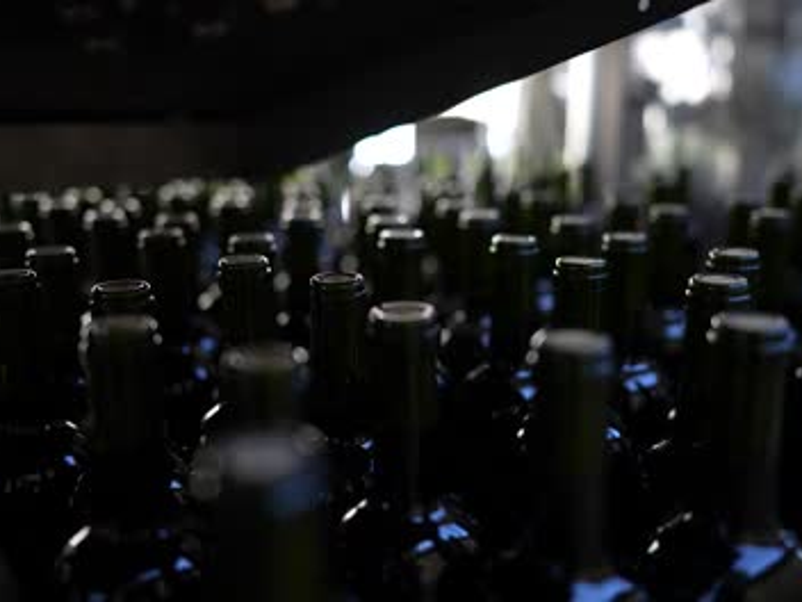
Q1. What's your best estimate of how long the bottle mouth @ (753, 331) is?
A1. 1.2 inches

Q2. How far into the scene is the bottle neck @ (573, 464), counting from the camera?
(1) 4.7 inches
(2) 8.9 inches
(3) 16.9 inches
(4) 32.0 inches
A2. 3

